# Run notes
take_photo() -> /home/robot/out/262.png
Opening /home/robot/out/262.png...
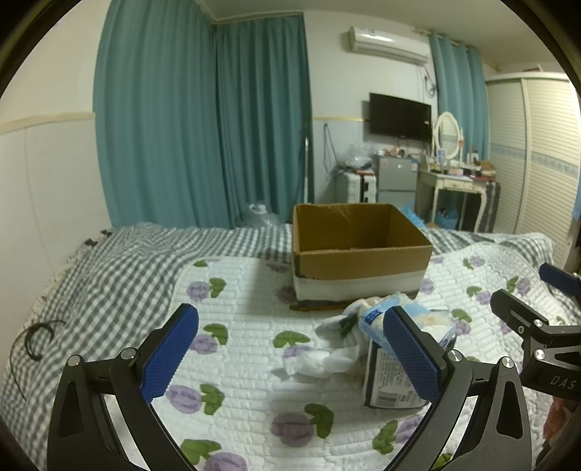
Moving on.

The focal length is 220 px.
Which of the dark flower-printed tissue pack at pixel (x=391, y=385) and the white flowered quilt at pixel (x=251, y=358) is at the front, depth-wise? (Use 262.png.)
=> The dark flower-printed tissue pack.
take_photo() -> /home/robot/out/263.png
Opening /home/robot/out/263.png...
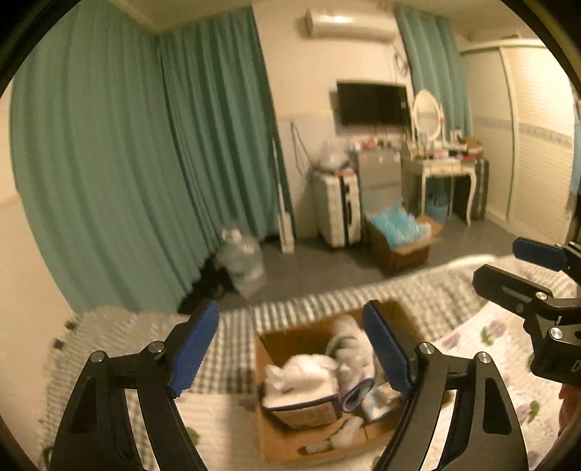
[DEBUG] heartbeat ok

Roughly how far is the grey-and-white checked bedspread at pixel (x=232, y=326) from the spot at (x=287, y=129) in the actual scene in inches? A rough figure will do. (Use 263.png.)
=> 68 inches.
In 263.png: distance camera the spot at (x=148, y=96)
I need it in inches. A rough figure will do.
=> 44 inches.
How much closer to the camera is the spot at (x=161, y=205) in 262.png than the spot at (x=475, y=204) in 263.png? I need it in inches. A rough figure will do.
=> 24 inches.
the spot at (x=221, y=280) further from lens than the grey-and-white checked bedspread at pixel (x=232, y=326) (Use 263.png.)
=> Yes.
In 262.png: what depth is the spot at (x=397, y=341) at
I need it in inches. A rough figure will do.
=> 3 inches.
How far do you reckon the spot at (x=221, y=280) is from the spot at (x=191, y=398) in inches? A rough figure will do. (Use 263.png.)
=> 57 inches.
